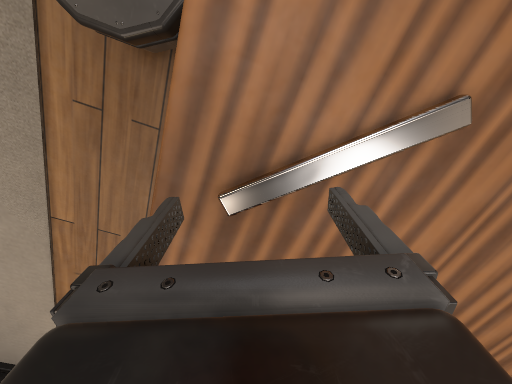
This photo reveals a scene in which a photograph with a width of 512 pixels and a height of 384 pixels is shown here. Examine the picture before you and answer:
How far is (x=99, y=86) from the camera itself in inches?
37.11

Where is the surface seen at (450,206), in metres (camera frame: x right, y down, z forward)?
(0.300, 0.022, 0.332)

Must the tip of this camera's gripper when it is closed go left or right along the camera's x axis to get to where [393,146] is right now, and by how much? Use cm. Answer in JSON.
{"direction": "right", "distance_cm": 17.8}

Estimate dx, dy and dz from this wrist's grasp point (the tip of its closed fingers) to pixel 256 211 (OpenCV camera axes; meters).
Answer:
(0.002, 0.022, 0.175)

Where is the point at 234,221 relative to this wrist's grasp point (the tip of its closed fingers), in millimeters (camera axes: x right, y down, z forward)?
(-33, 39, 183)

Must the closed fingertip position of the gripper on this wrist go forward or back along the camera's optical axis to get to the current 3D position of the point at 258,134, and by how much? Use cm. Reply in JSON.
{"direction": "forward", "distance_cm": 12.5}

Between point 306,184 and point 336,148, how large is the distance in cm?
6.1

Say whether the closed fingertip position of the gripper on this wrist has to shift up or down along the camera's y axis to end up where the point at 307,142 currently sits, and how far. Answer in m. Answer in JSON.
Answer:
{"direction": "up", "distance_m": 0.076}

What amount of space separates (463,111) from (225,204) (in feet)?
1.048

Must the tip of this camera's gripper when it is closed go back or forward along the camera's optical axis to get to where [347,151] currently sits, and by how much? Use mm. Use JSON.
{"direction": "forward", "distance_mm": 115}

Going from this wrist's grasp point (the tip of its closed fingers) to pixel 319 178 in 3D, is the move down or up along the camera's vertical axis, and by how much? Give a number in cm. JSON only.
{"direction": "up", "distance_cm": 2.7}

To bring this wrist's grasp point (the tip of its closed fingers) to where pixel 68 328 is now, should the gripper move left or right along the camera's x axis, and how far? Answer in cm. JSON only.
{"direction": "left", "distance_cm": 4.8}

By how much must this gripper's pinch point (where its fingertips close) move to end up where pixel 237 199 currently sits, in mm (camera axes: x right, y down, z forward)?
(-25, 2, 146)

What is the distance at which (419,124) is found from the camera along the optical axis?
264 mm

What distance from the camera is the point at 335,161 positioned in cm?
28.5

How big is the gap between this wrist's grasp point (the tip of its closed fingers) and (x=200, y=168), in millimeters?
171

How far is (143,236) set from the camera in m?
0.117

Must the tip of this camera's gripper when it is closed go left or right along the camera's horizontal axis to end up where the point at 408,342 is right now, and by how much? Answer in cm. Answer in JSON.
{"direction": "right", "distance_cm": 3.5}

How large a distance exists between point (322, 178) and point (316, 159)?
2.9cm

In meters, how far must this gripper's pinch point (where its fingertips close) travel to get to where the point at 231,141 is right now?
0.154
